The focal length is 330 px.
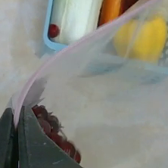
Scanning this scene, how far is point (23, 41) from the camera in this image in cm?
52.4

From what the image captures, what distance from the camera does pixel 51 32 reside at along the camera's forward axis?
480 mm

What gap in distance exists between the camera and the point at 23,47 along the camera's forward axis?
521mm

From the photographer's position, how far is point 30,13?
0.544 m

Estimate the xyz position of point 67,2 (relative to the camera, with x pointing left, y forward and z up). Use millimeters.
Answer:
(25, 483, 120)

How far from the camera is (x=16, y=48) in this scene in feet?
1.695

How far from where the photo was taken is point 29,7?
0.547 meters

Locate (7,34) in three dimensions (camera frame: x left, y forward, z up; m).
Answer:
(0.124, 0.520, 0.081)

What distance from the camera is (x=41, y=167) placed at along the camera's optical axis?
0.081m

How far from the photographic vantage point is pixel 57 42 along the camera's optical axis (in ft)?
1.470

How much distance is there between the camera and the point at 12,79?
0.499 metres

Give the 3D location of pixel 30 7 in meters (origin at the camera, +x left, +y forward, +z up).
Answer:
(0.091, 0.548, 0.131)
